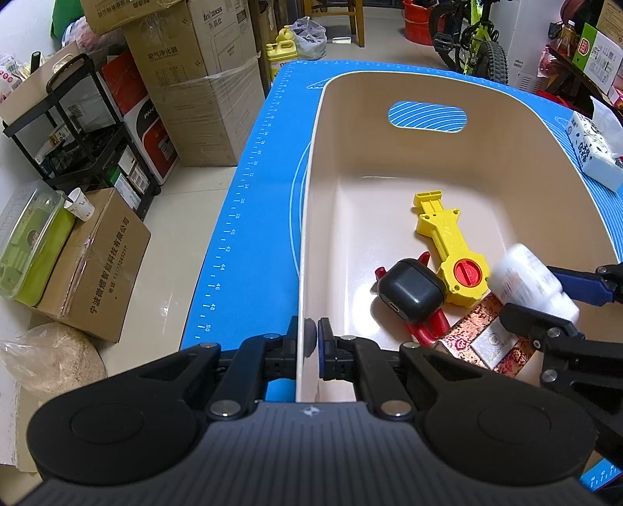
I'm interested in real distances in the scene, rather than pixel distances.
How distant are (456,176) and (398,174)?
6.7 centimetres

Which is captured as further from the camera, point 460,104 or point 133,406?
point 460,104

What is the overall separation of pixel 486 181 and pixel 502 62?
48.6 cm

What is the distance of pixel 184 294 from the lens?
0.74 m

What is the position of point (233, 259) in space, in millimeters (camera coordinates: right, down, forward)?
(-72, 4, 258)

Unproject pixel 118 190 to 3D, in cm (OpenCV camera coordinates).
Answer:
(-60.6, -19.8, 74.7)

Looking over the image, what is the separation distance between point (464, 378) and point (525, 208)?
9.11 inches

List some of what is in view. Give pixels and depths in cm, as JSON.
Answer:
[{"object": "flat red-and-gold patterned box", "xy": [488, 341], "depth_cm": 14.7}, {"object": "glossy black rounded case", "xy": [410, 290], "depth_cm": 19.5}, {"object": "yellow plastic toy", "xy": [447, 241], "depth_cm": 22.6}]

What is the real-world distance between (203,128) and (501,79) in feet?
2.84

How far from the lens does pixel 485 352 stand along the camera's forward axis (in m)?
0.14

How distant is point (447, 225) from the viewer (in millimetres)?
236

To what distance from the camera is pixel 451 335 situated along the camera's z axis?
153 mm

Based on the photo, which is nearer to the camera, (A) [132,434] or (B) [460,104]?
(A) [132,434]

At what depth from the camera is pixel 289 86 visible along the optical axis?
416 mm

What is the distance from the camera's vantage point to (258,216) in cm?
28.1

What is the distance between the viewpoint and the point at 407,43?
5.055 feet

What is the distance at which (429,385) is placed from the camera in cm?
6.5

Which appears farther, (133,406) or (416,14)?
(416,14)
